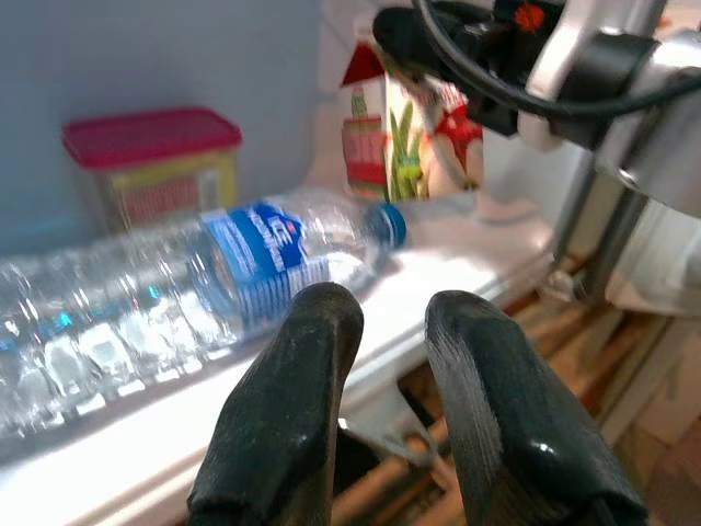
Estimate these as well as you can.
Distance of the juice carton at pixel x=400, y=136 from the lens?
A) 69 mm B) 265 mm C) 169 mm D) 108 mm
B
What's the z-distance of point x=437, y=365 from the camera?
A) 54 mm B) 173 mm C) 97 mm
C
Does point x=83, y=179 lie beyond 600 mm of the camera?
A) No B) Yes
A
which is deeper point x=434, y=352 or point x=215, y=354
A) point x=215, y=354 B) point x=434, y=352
A
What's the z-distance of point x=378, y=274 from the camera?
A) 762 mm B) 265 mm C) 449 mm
B
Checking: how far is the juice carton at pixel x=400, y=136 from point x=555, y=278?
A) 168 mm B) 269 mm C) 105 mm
A
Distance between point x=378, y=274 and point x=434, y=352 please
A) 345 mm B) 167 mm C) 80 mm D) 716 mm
B
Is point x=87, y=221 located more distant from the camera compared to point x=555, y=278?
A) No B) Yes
A
